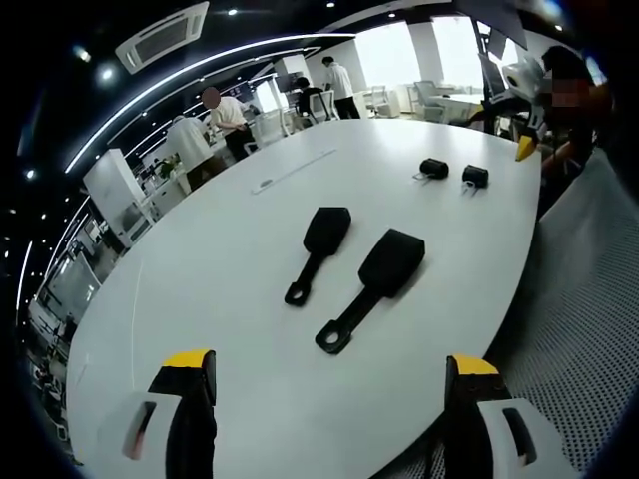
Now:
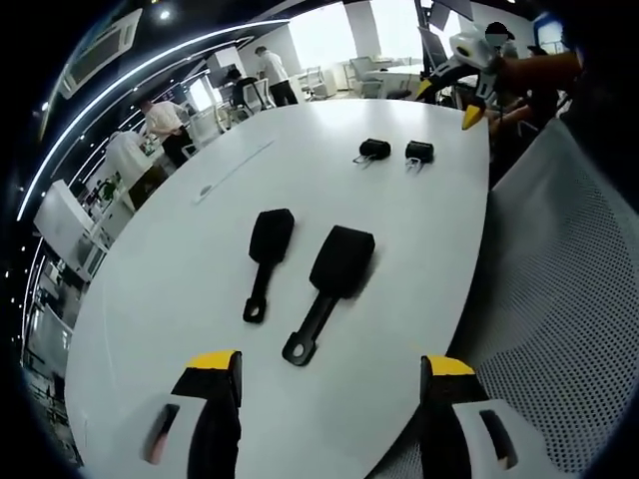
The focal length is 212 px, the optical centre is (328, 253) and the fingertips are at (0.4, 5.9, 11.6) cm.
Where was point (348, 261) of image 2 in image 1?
[399, 262]
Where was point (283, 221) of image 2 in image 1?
[340, 218]
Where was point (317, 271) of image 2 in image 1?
[366, 268]
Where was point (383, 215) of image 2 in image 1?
[436, 229]
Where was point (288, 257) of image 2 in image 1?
[340, 252]
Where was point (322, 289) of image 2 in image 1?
[368, 285]
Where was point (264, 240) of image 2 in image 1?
[319, 233]
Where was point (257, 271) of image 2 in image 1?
[307, 260]
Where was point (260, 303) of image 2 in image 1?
[304, 288]
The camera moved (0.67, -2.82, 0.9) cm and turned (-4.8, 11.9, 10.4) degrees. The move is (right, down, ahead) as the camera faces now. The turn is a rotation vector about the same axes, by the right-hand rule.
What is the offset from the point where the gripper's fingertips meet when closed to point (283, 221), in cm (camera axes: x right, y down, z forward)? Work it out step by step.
Same point in image 1: (340, 218)
Lens distortion: small
Without the rotation = (340, 218) rotated by (4.8, -11.9, -10.4) degrees = (287, 201)
Shift in y = 201 − 221 = -20 px
Pixels from centre = 201 − 253 = -52 px
Depth = (focal length × move down − pixels from centre × move ahead) / shift = (212 × (-2.82) − (-52) × 0.9) / (-20) = (-597.84 − (-46.8)) / (-20) = -551.04 / (-20) = 27.6 cm
Right of the camera ≈ -6.1 cm
Down from the camera ≈ -4.4 cm
From the fingertips = (right, down, depth) − fingertips = (-6.1, -4.4, 27.6) − (0.4, 5.9, 11.6) = (-6.5, -10.3, 16.0) cm
Is that point where the fingertips would close? no
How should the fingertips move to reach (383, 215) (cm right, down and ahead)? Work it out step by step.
Same point in image 1: (436, 229)
Lens distortion: too large to triangulate
Depth by eye ≈ 28.0 cm
Right of the camera ≈ 7.6 cm
Down from the camera ≈ -5.3 cm
From the fingertips = (right, down, depth) − fingertips = (7.6, -5.3, 28.0) − (0.4, 5.9, 11.6) = (7.2, -11.2, 16.4) cm
Is that point where the fingertips would close? no
